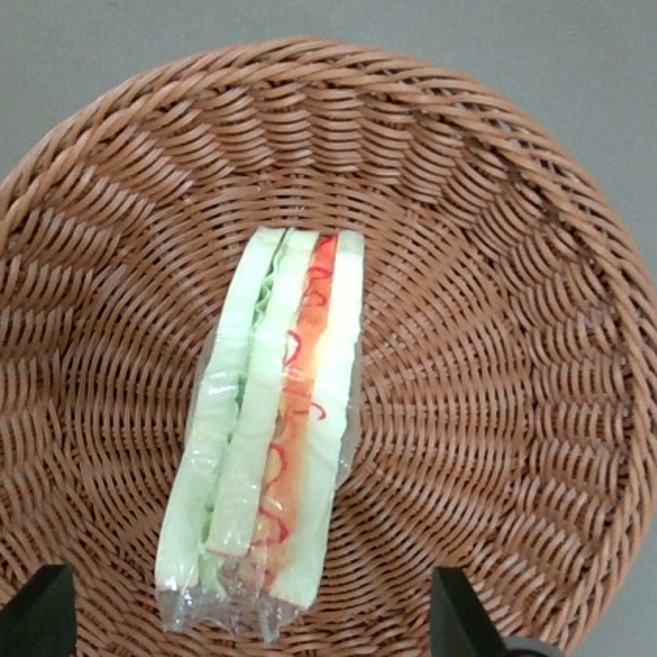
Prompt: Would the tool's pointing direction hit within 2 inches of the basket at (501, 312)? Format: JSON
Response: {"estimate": false}

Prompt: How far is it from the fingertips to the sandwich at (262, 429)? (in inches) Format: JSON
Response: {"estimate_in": 1.8}

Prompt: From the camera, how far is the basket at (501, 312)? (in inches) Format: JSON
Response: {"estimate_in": 10.8}

